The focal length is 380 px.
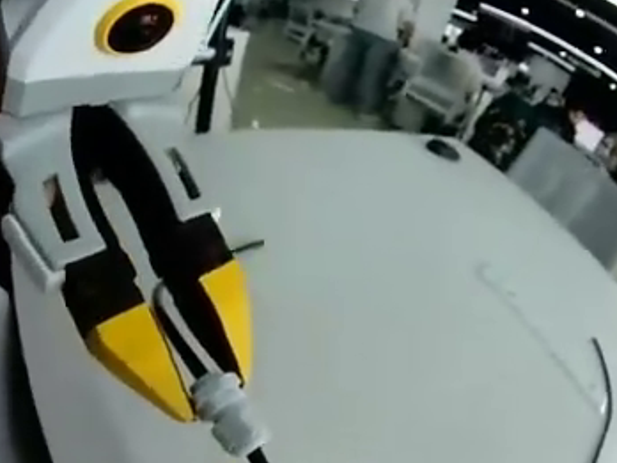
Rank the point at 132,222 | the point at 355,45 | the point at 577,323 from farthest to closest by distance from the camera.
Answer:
the point at 355,45
the point at 577,323
the point at 132,222

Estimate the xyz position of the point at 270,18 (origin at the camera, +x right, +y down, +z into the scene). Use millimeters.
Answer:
(-478, -3096, 4777)

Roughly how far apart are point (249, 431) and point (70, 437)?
190 mm

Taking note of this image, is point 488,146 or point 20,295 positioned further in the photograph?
point 488,146

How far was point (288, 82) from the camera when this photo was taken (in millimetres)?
3809

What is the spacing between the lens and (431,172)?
80.1 centimetres

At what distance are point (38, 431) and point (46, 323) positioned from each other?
0.099 metres

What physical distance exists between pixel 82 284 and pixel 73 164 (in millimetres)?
42

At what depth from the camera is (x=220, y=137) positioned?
2.078 ft

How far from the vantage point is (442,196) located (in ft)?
2.353

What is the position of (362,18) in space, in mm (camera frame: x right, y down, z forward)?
(509, -1945, 2993)

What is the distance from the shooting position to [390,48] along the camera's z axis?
303.2 cm

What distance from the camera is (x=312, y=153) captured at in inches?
26.68

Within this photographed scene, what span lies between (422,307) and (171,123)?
36.6 centimetres

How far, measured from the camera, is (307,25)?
437.0cm

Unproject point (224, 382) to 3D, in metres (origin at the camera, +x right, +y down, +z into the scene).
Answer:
(-0.029, 0.052, 0.120)

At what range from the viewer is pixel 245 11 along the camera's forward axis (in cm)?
468.5

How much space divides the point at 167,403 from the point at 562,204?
1.156 meters

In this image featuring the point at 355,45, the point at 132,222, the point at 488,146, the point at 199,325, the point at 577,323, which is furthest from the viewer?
the point at 355,45

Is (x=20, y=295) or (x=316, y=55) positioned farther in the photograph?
(x=316, y=55)

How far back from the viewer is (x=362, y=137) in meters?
0.839

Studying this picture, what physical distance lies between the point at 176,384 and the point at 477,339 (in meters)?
0.400
